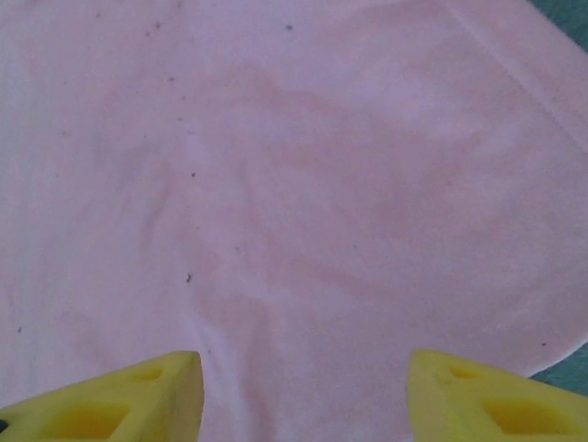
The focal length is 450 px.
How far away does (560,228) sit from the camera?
15.3 cm

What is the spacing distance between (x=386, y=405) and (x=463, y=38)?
0.467 ft

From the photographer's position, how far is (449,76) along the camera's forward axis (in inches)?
6.69

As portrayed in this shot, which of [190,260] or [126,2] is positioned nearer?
[190,260]

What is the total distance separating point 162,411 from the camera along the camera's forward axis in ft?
0.23

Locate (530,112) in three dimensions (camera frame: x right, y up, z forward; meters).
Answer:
(0.085, 0.039, 0.159)

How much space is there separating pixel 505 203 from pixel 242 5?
145 millimetres

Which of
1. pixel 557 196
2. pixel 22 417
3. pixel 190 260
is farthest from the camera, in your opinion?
pixel 190 260

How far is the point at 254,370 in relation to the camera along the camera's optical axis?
0.19 metres

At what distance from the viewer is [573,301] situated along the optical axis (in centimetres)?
15.0

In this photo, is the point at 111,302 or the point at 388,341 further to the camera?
the point at 111,302

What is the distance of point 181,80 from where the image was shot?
0.710ft

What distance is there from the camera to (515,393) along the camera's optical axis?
2.79 inches

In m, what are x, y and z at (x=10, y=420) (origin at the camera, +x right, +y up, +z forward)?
(-0.040, -0.028, 0.066)

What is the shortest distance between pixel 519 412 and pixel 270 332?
12.8 cm

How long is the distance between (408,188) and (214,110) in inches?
3.80

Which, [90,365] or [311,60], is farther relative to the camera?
[90,365]

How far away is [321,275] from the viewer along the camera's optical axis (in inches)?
7.23

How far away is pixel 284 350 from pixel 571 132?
0.14m

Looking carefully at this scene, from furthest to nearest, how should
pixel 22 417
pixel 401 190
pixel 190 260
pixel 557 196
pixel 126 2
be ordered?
pixel 126 2, pixel 190 260, pixel 401 190, pixel 557 196, pixel 22 417

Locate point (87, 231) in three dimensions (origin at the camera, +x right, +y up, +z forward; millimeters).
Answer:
(-105, -5, 232)

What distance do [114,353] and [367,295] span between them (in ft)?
0.42

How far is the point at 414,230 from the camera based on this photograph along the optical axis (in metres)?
0.17
